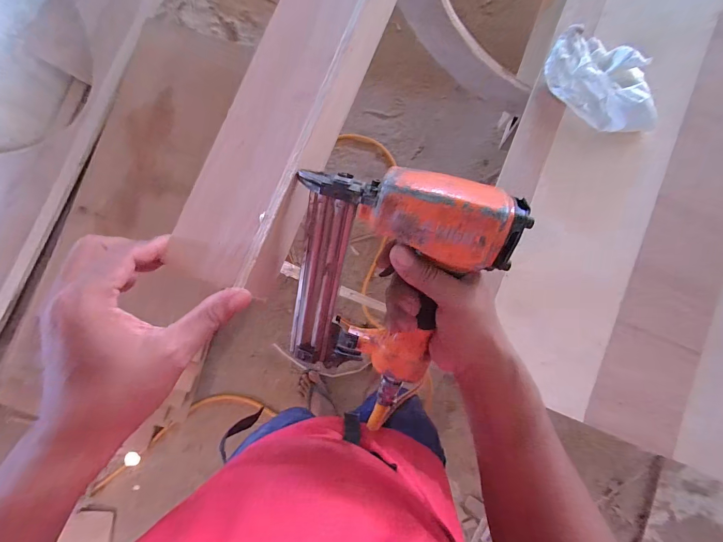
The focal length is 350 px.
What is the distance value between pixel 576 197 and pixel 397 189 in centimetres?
35.3

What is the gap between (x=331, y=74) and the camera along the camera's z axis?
0.933ft

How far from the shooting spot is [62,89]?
1502 millimetres

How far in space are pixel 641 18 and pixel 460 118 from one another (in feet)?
2.845

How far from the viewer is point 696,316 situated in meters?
0.483

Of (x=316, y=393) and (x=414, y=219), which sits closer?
(x=414, y=219)

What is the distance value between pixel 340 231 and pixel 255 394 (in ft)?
4.409

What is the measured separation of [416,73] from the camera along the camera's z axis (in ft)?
4.646

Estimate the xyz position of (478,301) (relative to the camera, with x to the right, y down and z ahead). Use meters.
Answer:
(0.090, 0.024, 0.270)

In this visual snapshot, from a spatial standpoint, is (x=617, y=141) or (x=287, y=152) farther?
(x=617, y=141)

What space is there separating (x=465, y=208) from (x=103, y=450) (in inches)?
10.92

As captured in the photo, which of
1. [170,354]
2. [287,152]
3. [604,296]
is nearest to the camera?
[170,354]

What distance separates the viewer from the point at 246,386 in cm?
142.4

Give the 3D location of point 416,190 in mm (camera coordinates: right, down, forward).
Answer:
(38, -56, 243)

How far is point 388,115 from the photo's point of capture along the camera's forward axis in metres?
1.504

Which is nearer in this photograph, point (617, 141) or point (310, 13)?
point (310, 13)

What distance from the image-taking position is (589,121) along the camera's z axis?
0.504m

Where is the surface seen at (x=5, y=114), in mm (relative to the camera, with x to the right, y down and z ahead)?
(-1441, -635, 1416)

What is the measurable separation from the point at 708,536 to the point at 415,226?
1433 mm

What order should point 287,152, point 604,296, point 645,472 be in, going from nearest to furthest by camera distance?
point 287,152, point 604,296, point 645,472

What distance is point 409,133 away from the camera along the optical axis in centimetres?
150.2

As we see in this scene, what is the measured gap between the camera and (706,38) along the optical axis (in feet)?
1.668

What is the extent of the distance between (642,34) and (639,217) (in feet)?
1.064
